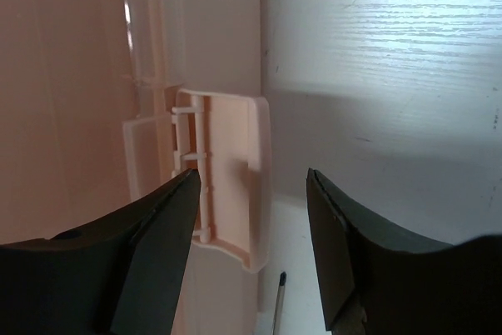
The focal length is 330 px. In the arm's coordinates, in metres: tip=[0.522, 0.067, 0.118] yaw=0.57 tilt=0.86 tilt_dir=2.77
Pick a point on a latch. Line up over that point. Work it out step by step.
Latch: pixel (223, 177)
Going straight down, the gripper lands at: (255, 175)
Error right in the picture ~ -0.020 m
Error up in the picture ~ -0.006 m
Picture right, in the arm's axes = (cos(yaw), sin(yaw)) = (cos(0.57), sin(0.57)) = (0.842, 0.540)
Picture up, in the arm's axes = (-sin(yaw), cos(yaw)) = (-0.540, 0.842)
Move = error right * picture right + error up * picture up = -0.020 * (0.842, 0.540) + (-0.006) * (-0.540, 0.842) = (-0.014, -0.016) m
New position = tip + move = (0.522, 0.067) + (-0.014, -0.016) = (0.508, 0.051) m
Distance to move = sqrt((-0.014)**2 + (-0.016)**2) = 0.021 m
Lined up before the move (within 0.02 m)? 0.021 >= 0.02, so no
